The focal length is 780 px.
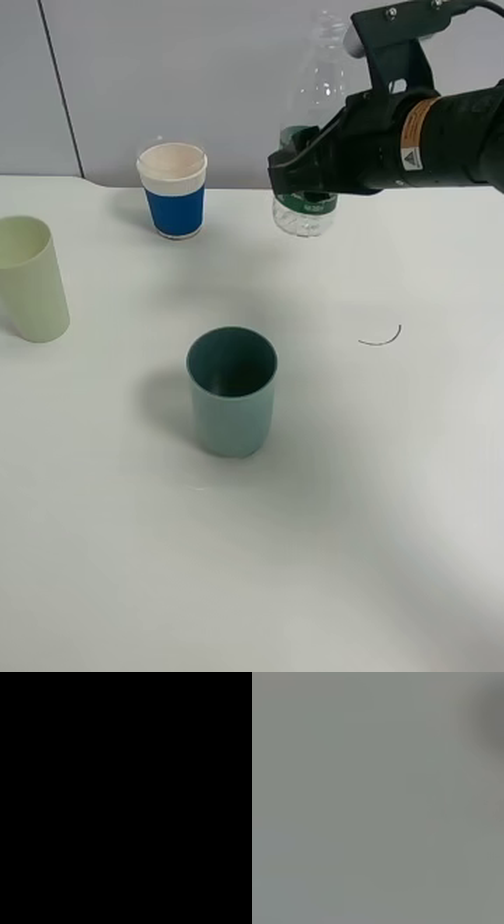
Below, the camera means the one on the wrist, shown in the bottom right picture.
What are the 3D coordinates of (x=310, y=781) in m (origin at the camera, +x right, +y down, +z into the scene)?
(-0.041, -0.010, 0.472)

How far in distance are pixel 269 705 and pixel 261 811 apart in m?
0.10

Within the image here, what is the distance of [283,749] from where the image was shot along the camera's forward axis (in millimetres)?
490

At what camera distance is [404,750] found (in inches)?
19.56

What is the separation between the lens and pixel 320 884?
0.42m

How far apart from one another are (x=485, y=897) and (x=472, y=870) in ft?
0.06

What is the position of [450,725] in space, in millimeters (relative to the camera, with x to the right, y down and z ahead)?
(47, -47, 516)

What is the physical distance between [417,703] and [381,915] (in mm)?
177

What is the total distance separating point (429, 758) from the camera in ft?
1.62

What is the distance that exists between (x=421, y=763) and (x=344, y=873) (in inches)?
3.98

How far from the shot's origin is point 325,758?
48.7 cm

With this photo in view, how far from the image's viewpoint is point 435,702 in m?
0.53

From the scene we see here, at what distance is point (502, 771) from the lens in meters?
0.49

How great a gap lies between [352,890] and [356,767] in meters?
0.10

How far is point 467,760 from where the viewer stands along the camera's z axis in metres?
0.49

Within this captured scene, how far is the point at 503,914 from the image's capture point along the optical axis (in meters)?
0.41

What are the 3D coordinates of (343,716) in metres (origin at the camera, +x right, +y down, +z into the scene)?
(-0.023, -0.054, 0.515)
